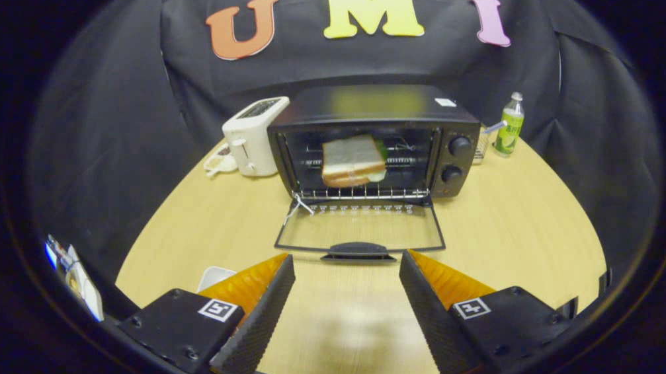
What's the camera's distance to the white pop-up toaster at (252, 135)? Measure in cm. 42.6 cm
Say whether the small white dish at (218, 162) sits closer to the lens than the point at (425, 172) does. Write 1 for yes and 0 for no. 0
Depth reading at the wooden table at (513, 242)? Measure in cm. 27.1 cm
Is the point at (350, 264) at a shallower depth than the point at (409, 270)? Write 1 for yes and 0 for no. 0
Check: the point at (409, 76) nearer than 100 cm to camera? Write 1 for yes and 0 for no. 1
